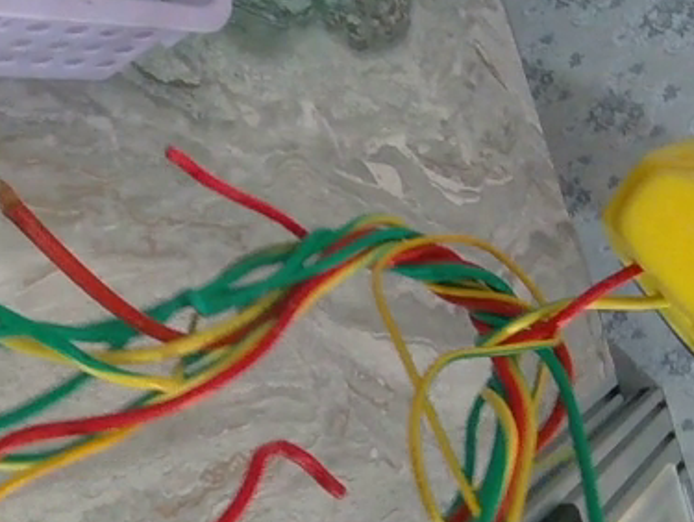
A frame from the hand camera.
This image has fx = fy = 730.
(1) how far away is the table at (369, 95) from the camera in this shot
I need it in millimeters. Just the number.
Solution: 471
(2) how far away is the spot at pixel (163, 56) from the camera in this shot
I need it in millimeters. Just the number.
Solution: 356
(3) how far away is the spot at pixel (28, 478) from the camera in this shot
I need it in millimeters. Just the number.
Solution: 254
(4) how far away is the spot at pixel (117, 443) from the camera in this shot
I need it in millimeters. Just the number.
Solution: 291
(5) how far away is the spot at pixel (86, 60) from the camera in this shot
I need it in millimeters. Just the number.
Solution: 292
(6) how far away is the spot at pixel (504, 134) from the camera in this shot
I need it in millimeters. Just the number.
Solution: 586
